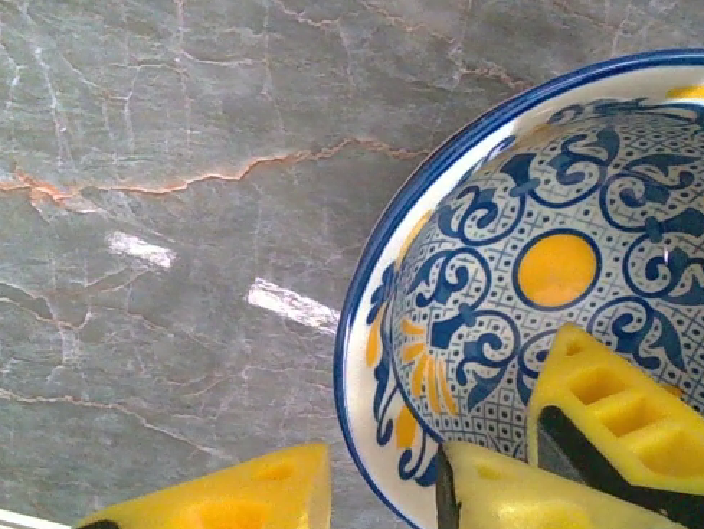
<question>Depth reading at point <634, 327> in mm?</question>
<answer>156mm</answer>
<question>Please compare the upright blue-and-yellow bowl at <557, 268> and point <176, 449> and say which is nearer to the camera.</question>
<answer>The upright blue-and-yellow bowl at <557, 268></answer>
<question>Estimate the camera's range to point <701, 365>. (Unit: mm)</question>
<answer>146mm</answer>
<question>what is distance between point <634, 327> and the upright blue-and-yellow bowl at <557, 268>
(Unit: mm)</question>
<answer>28mm</answer>
<question>For point <334, 46> and point <131, 384>, which is farther from the camera?</question>
<answer>Point <131, 384></answer>
<question>what depth is point <588, 160> at
(Unit: mm)</question>
<answer>138mm</answer>
